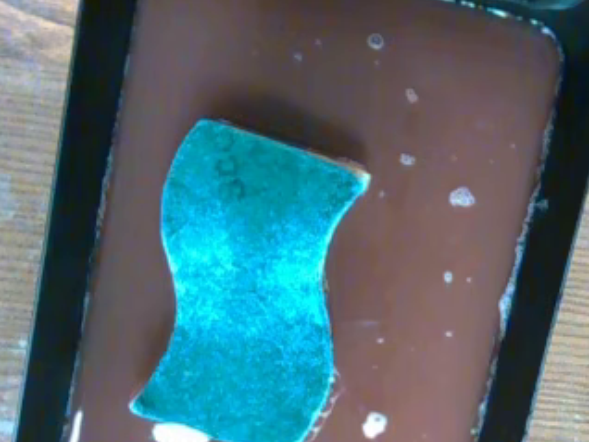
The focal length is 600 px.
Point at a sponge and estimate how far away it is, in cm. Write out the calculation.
Position in the image: (258, 198)
Opposite edges: (220, 438), (274, 141)
Apparent span = √((274 − 220)² + (438 − 141)²) = 302 px
True span ≈ 11.2 cm
Distance from the camera = focal length × true span / apparent span = 600 × 11.2 / 302 = 22.3 cm
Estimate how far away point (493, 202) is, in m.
0.257
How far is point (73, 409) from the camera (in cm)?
24.6
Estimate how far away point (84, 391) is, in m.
0.246
